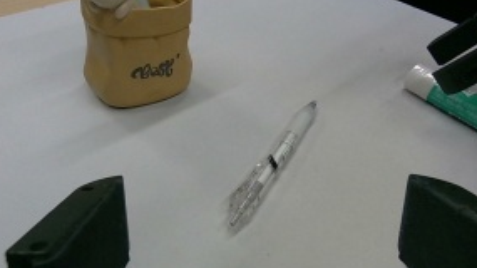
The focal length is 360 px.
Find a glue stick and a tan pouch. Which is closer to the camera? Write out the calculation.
Glue stick: pixel (466, 106), depth ~ 30.4 cm
Tan pouch: pixel (138, 57), depth ~ 25.3 cm
Compare the depths: 25.3 < 30.4
Closer to the camera: tan pouch
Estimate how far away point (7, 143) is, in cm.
24.4
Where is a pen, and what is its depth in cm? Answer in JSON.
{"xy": [245, 200], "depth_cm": 22.9}
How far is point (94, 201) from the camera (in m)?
0.081
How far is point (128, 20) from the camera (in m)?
0.234
